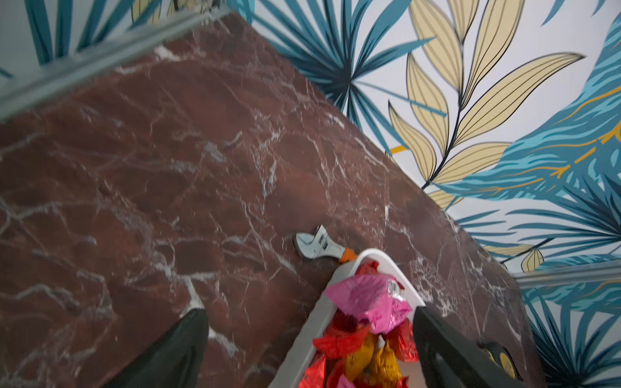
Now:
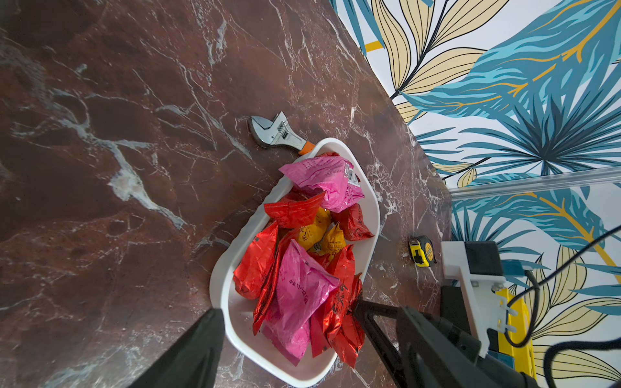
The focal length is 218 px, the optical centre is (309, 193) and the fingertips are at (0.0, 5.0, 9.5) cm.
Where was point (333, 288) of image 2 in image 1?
out of view
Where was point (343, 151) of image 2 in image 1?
[383, 260]
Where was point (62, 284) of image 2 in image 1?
out of view
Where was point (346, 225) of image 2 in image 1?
[396, 345]
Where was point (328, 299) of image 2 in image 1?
out of view
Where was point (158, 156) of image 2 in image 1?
[220, 283]
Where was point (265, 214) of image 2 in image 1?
[312, 346]
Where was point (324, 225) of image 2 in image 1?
[371, 343]
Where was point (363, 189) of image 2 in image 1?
[409, 299]
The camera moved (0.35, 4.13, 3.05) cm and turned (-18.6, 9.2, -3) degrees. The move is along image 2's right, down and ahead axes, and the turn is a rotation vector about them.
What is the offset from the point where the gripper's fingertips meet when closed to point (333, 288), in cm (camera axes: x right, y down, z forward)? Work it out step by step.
In image 1: out of view, so can't triangulate
Depth ≈ 17.8 cm
Right of the camera ≈ 2.0 cm
Down from the camera ≈ 7.3 cm
From the fingertips = (right, down, depth) - fingertips = (2.0, 7.3, 17.8) - (0.0, 5.0, 9.5) = (2.0, 2.3, 8.3) cm
Would closing now pinch that exact spot? no
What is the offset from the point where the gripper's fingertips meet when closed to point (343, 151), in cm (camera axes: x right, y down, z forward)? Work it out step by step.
In image 1: (383, 260)
Lens distortion: small, but non-square pixels can throw off triangulation
Depth ≈ 30.0 cm
Right of the camera ≈ 4.6 cm
Down from the camera ≈ -5.4 cm
From the fingertips = (right, down, depth) - fingertips = (4.6, -5.4, 30.0) - (0.0, 5.0, 9.5) = (4.6, -10.4, 20.5) cm
Would closing now pinch that exact spot? no
